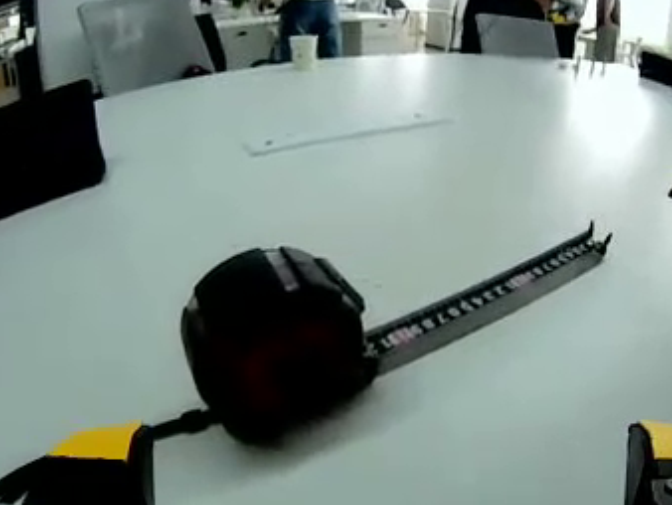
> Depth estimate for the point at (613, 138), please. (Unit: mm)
581 mm.
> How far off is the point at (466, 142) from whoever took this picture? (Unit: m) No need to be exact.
0.54 m.
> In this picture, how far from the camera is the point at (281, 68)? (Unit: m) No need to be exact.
1.00 m.
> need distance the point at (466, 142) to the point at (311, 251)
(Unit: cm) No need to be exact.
32 cm.
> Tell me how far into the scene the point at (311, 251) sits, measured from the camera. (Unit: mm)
336 mm.
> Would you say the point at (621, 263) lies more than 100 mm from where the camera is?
Yes.
